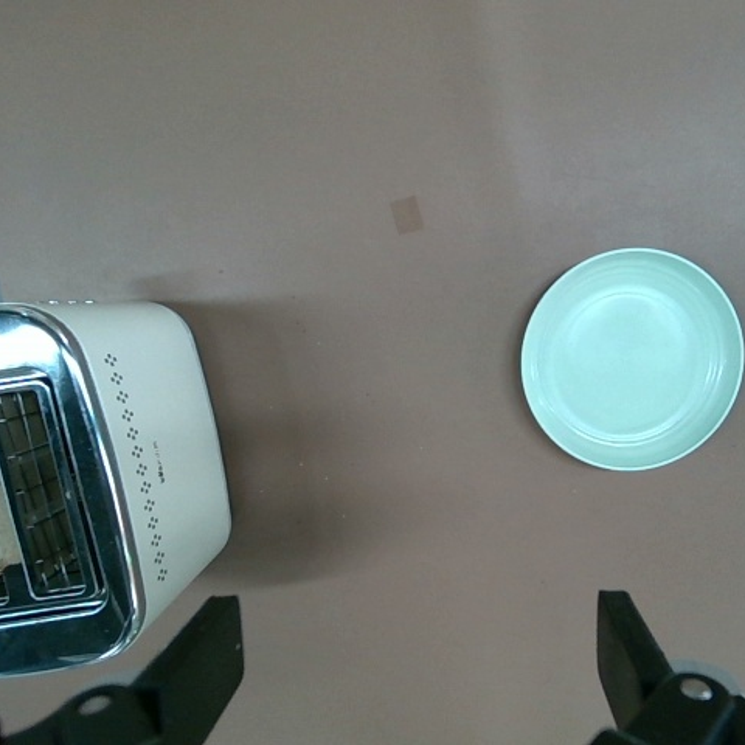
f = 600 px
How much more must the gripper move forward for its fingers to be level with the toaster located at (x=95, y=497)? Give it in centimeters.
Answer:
22.4 cm
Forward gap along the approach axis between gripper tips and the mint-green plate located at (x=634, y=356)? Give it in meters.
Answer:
0.393 m
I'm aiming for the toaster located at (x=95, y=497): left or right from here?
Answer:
left
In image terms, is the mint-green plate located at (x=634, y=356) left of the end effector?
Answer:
no
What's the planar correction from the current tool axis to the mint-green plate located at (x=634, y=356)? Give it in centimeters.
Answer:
right 16.8 cm / up 4.9 cm
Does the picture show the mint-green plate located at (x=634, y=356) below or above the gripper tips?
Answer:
above
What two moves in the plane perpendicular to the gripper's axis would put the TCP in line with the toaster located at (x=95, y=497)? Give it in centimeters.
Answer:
left 23.0 cm / down 3.5 cm
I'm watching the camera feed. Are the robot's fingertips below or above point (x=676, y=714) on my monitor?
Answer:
above
